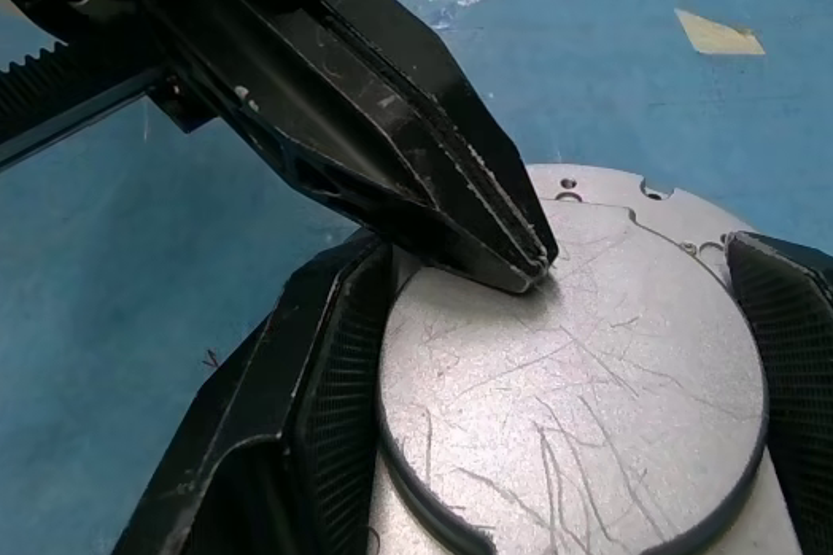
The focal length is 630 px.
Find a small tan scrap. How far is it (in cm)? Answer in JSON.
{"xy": [719, 32], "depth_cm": 22.8}
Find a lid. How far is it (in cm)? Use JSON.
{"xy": [592, 403], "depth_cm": 7.7}
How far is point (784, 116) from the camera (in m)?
0.199
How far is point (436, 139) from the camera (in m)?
0.087
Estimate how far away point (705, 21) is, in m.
0.233
